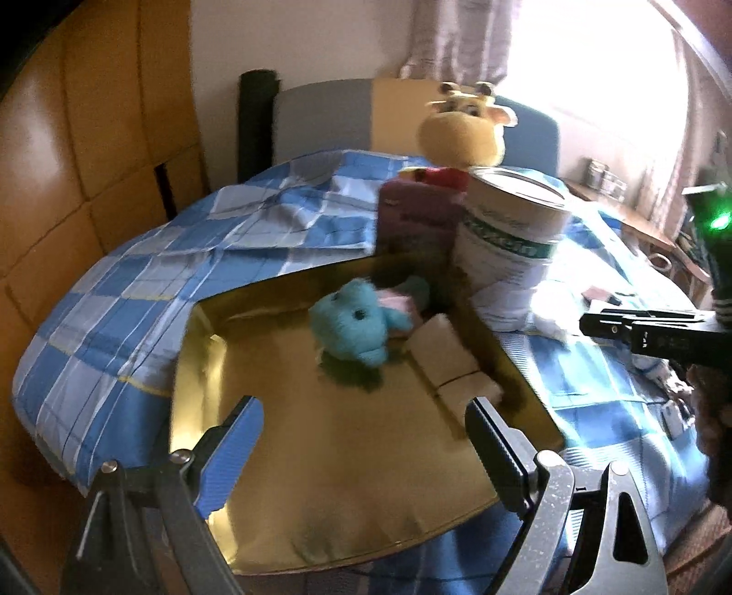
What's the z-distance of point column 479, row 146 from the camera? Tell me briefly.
Close to 25.8 centimeters.
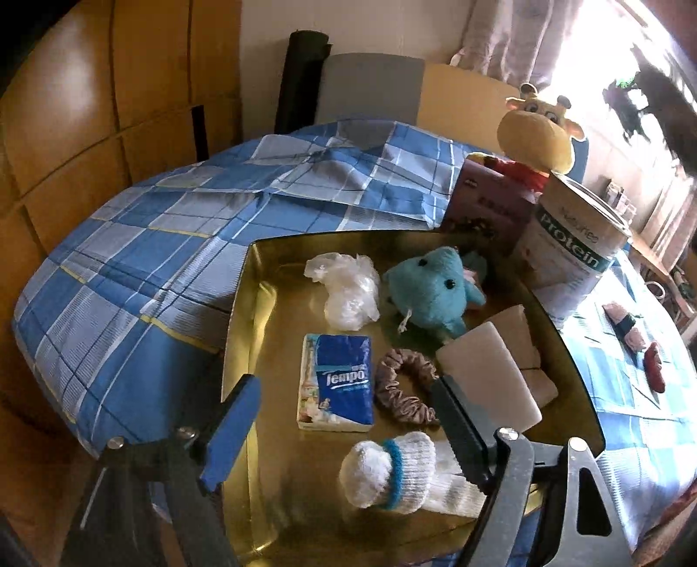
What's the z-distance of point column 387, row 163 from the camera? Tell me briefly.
Close to 53.1 centimeters.
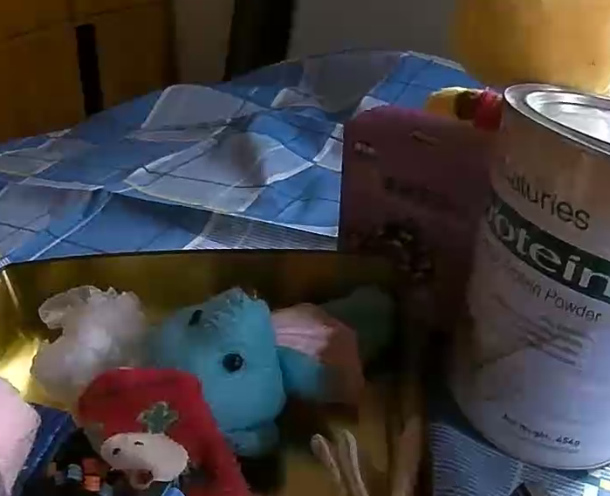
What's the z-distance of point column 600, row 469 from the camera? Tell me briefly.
Close to 23.3 centimeters.
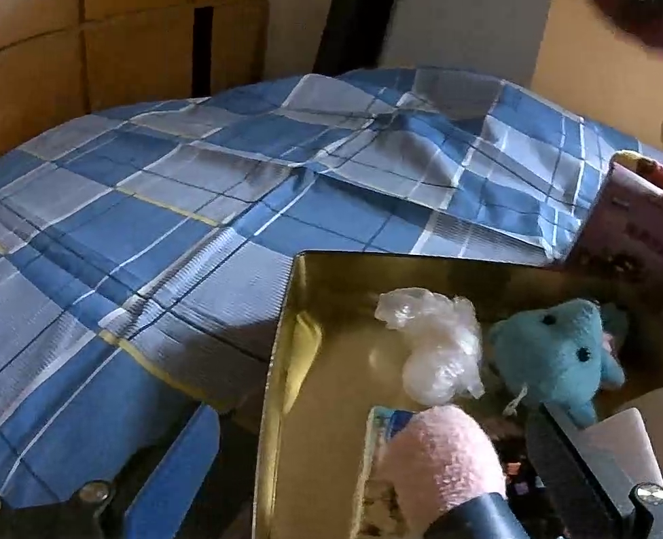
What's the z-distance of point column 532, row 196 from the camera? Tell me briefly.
Close to 48.0 centimeters.
